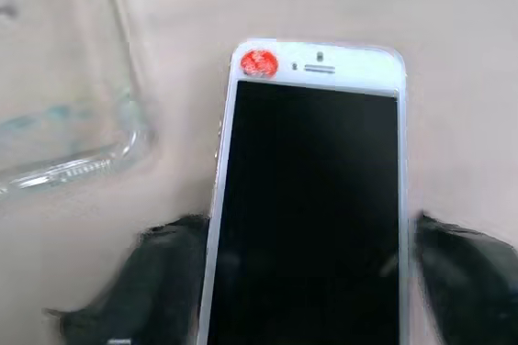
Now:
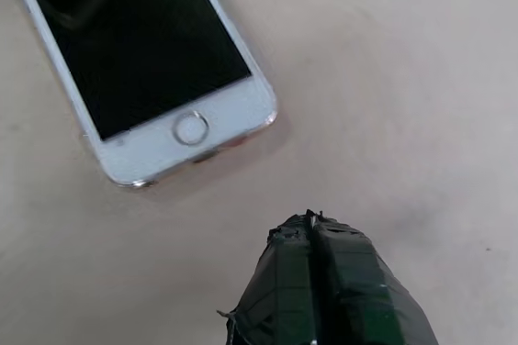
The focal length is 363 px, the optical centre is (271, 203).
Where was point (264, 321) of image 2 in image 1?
on the gripper
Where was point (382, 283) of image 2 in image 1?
on the gripper
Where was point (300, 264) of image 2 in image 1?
on the gripper
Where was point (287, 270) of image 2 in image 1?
on the gripper
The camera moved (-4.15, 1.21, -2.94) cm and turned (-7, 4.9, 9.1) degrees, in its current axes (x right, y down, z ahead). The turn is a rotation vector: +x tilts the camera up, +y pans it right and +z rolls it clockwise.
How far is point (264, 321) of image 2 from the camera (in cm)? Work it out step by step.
Same point in image 1: it moves with the camera, so can't triangulate
Depth ≈ 6.0 cm
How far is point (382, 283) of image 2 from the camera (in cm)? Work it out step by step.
Same point in image 1: it moves with the camera, so can't triangulate
Depth ≈ 6.3 cm
